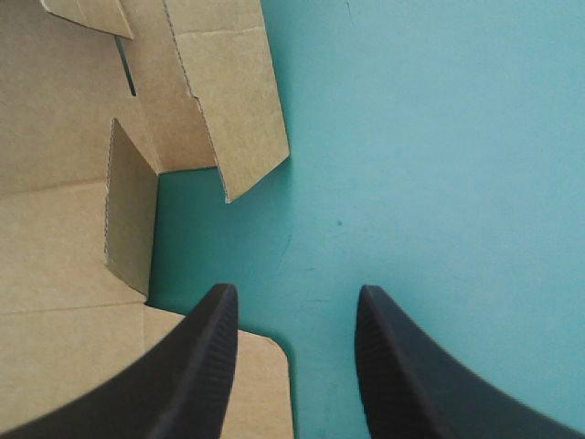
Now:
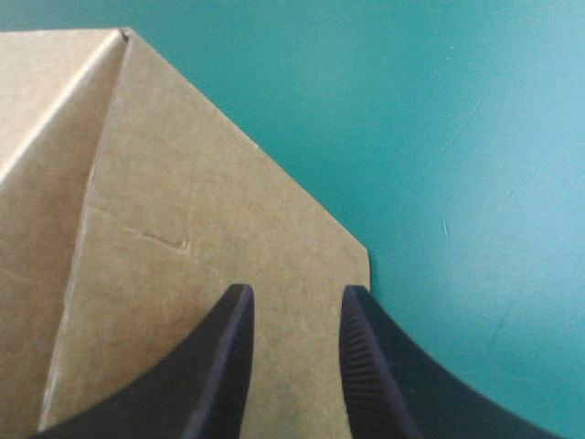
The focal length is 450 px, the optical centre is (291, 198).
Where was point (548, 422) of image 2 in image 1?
[327, 293]
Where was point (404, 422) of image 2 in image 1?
on the gripper
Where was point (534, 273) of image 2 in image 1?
[306, 201]
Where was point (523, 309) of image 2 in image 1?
[303, 226]
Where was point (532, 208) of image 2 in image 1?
[299, 159]
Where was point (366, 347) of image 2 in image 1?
on the gripper
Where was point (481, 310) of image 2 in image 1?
[278, 233]
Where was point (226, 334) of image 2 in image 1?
on the gripper
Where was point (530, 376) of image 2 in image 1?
[312, 267]
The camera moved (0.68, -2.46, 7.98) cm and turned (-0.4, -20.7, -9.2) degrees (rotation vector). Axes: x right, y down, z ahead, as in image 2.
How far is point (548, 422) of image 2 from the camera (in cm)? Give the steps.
In image 1: (327, 293)
Lens distortion: small
Corrected for the turn = (327, 293) rotated by (0.4, 20.7, 9.2) degrees = (485, 317)
Shift in y = 317 - 422 = -105 px
Pixels from centre = 317 - 198 = 119 px
Depth = (focal length * move down - pixels from centre * move ahead) / shift = (450 * (-2.46) - 119 * 7.98) / (-105) = (-1107 - 949.62) / (-105) = -2056.62 / (-105) = 19.6 cm
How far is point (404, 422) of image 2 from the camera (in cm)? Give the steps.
In image 1: it moves with the camera, so can't triangulate
Estimated depth ~ 6.3 cm
